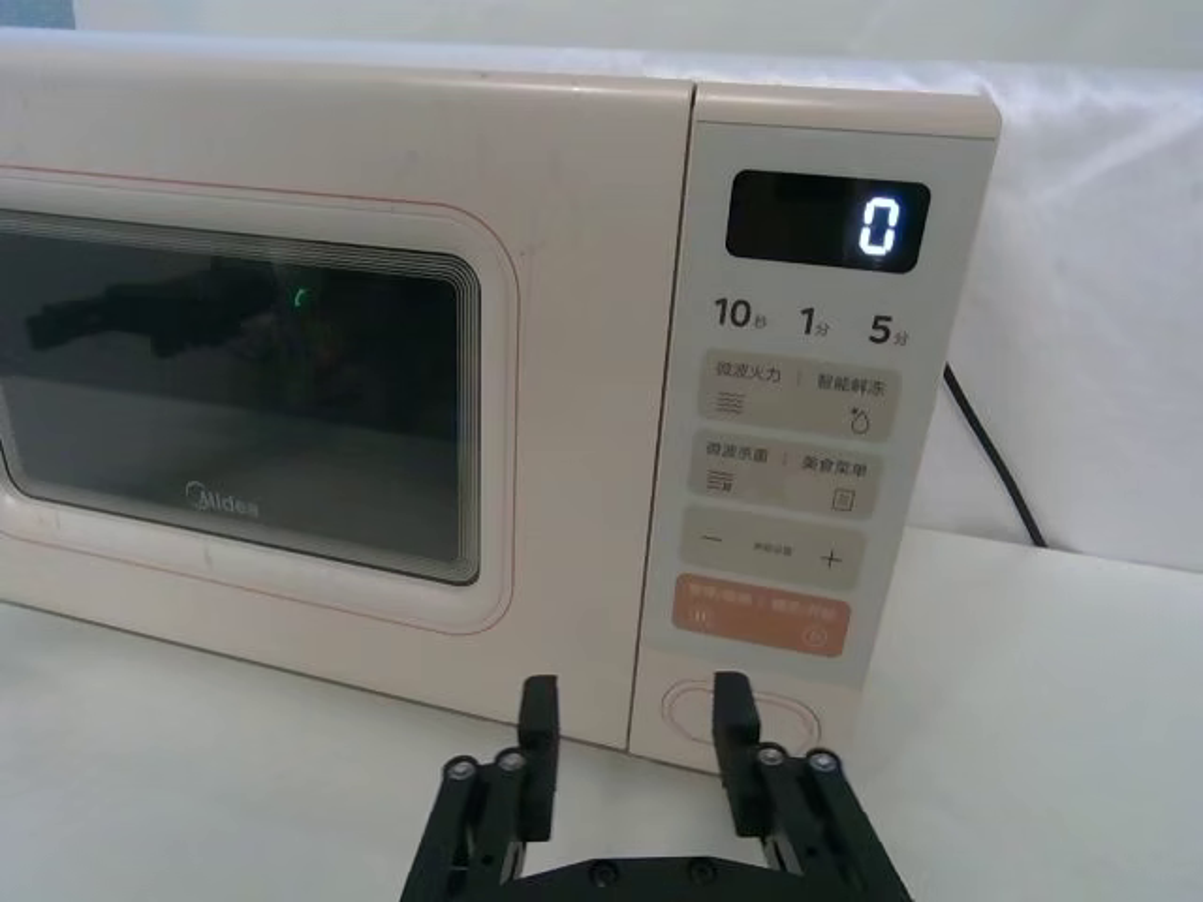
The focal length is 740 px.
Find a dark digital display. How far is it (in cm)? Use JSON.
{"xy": [829, 220], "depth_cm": 20.6}
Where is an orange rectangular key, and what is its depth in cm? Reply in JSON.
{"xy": [767, 611], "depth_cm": 25.5}
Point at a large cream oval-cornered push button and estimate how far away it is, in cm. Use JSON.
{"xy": [788, 722], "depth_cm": 26.9}
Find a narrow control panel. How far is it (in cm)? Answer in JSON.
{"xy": [829, 376], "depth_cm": 22.2}
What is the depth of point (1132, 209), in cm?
42.7
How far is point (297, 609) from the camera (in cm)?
30.9
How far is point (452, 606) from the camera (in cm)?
28.9
